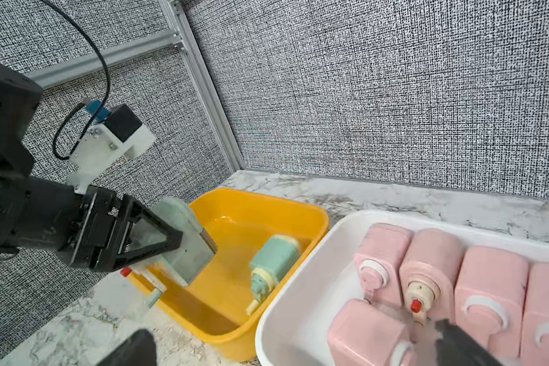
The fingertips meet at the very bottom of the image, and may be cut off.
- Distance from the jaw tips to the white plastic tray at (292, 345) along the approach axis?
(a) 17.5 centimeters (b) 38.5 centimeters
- a
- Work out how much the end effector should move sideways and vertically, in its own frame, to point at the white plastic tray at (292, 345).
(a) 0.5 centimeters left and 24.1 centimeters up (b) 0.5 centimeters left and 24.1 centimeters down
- b
